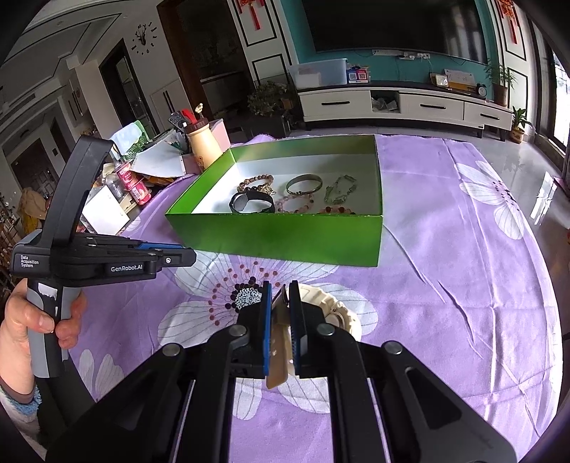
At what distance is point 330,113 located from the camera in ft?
5.337

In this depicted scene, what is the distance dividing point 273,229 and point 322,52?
2.010 metres

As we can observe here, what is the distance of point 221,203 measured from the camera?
39.5cm

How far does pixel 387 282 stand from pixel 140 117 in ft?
14.142

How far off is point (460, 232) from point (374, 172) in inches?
7.11

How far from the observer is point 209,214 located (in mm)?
242

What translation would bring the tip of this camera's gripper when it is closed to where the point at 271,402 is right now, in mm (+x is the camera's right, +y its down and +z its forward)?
(-10, 112, 18)

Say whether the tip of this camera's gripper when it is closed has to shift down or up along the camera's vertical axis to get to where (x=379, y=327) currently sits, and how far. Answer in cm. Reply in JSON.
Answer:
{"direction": "down", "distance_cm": 5.2}

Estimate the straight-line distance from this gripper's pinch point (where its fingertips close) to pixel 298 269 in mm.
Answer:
121

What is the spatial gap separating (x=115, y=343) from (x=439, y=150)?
696mm

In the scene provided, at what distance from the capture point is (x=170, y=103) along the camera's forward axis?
7.411 feet

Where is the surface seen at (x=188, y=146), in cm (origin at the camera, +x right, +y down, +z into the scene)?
(-25.8, -23.8, 53.8)

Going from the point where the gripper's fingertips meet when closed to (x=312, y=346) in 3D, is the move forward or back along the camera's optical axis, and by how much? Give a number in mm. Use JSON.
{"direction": "back", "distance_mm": 55}

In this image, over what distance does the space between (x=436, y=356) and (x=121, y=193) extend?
0.795 m

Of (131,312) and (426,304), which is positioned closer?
(426,304)

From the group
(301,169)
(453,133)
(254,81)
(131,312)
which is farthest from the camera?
(254,81)

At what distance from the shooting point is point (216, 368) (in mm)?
57

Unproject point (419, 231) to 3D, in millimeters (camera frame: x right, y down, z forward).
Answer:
(176, 0, 239)

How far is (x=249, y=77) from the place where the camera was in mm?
1825

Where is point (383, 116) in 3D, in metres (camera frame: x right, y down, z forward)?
(0.841, -0.952, 1.485)

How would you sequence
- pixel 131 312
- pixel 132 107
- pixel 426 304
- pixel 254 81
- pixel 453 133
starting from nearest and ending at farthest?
1. pixel 426 304
2. pixel 131 312
3. pixel 453 133
4. pixel 254 81
5. pixel 132 107

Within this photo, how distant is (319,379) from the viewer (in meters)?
0.156

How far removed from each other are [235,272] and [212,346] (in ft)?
0.669

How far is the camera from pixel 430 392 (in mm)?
42

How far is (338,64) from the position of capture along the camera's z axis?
4.232 ft

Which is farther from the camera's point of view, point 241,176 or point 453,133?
point 453,133

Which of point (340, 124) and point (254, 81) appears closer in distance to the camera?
point (340, 124)
